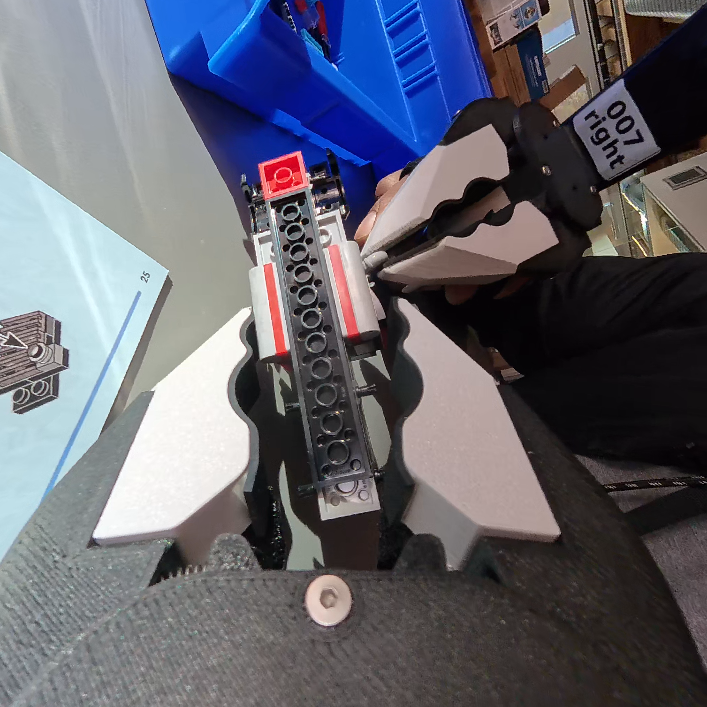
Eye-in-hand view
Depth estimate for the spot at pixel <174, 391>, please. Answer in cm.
8.8 cm.
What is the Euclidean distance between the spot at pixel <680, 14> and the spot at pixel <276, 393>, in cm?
550.9 cm.
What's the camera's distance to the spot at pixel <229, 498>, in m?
0.067 m.
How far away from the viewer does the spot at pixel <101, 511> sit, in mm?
63 mm.
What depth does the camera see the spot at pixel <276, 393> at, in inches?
6.4 in.
